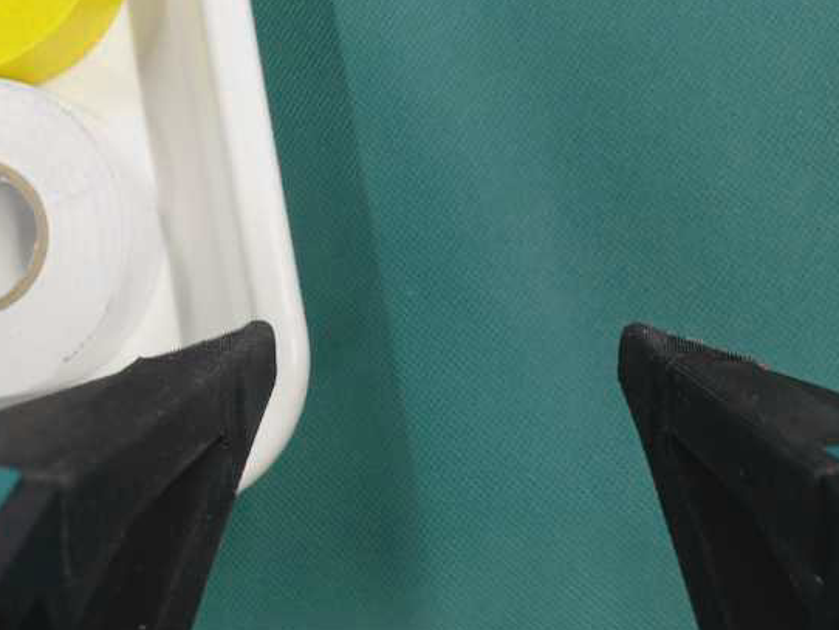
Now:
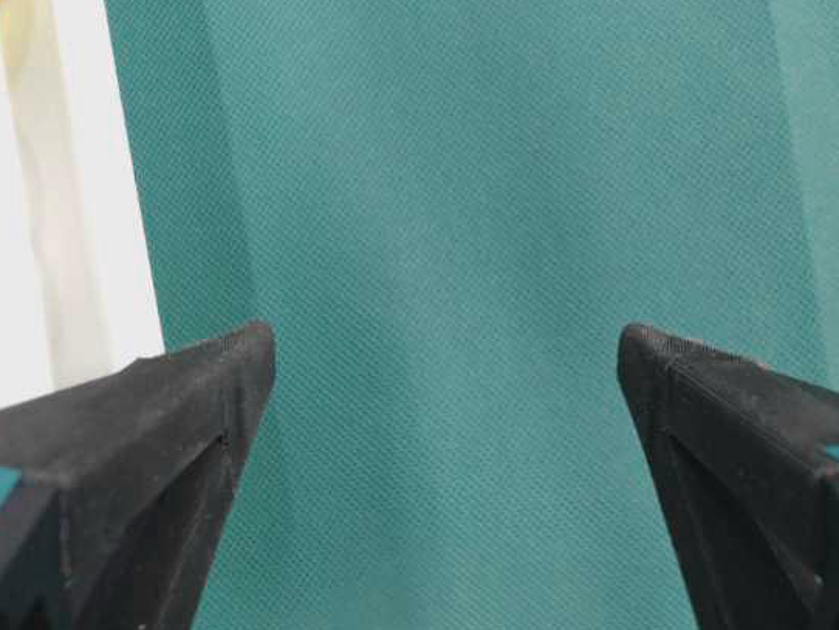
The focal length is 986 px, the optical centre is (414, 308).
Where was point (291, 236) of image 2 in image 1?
[415, 219]
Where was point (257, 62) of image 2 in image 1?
[382, 49]
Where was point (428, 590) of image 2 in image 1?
[548, 565]
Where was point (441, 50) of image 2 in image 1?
[564, 36]
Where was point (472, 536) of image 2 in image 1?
[592, 513]
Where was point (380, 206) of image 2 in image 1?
[502, 190]
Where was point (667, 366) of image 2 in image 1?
on the gripper
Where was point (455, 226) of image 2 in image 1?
[577, 210]
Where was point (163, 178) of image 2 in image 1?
[290, 162]
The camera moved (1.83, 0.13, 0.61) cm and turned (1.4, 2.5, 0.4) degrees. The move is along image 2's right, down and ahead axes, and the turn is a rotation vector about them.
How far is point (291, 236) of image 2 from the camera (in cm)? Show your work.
Match in image 1: (415, 219)
Lens distortion: small
Corrected for the turn = (415, 219) rotated by (-1.4, -2.5, -0.4) degrees = (371, 243)
Disparity in x = 371 - 291 = 80 px
Pixels from centre = 371 - 414 = -43 px
Depth = (focal length · move right - pixels from centre · move ahead) / disparity = (986 · 1.83 - (-43) · 0.61) / 80 = (1804.38 - (-26.23)) / 80 = 1830.61 / 80 = 22.9 cm
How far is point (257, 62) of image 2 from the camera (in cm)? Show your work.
Match in image 1: (382, 49)
Lens distortion: small
Corrected for the turn = (382, 49) rotated by (-1.4, -2.5, -0.4) degrees = (337, 74)
Disparity in x = 337 - 257 = 80 px
Pixels from centre = 337 - 414 = -77 px
Depth = (focal length · move right - pixels from centre · move ahead) / disparity = (986 · 1.83 - (-77) · 0.61) / 80 = (1804.38 - (-46.97)) / 80 = 1851.35 / 80 = 23.1 cm
